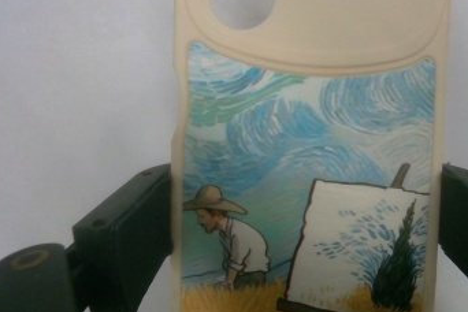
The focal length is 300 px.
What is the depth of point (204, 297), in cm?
7.8
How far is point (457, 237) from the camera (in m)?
0.077
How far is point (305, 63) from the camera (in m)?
0.073
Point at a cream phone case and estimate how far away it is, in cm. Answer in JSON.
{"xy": [308, 141], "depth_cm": 7.3}
